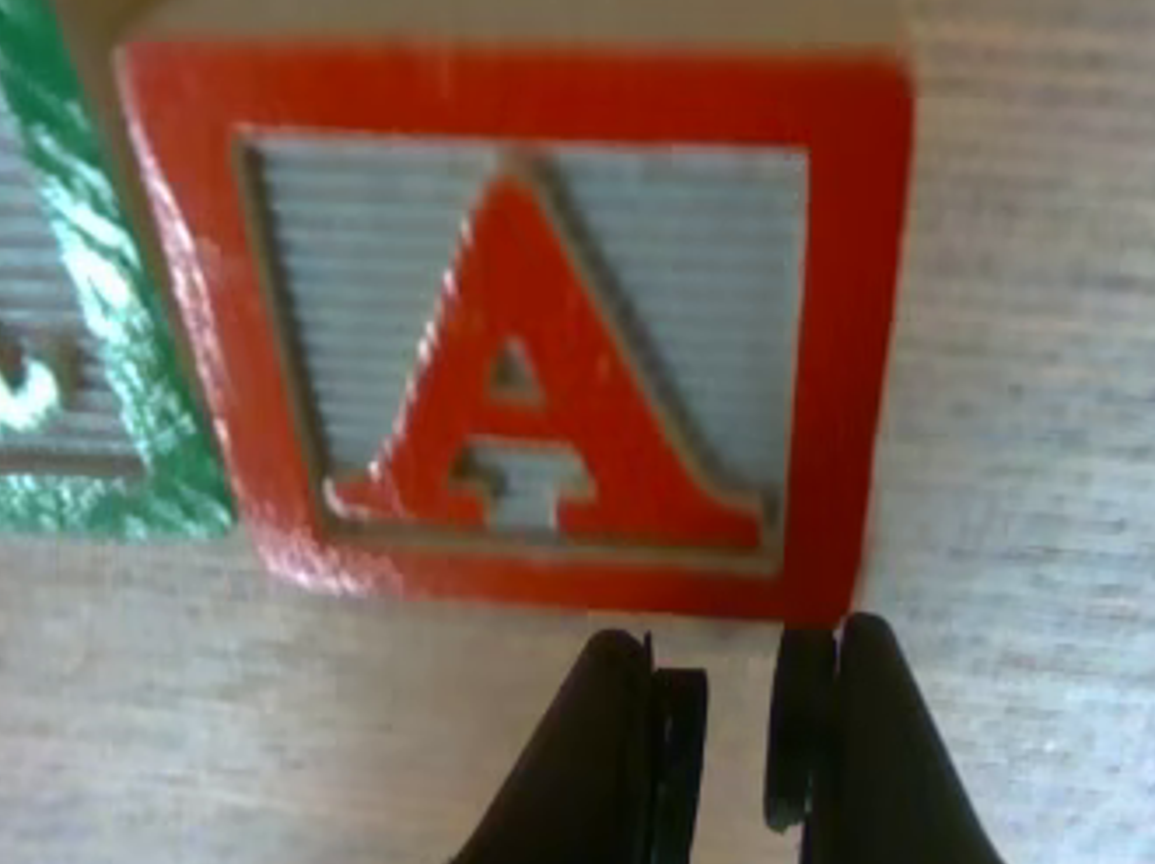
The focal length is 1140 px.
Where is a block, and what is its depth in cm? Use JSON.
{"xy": [519, 92], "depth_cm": 4.2}
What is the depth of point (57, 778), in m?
0.13
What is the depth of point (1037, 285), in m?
0.08
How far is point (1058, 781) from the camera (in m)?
0.11
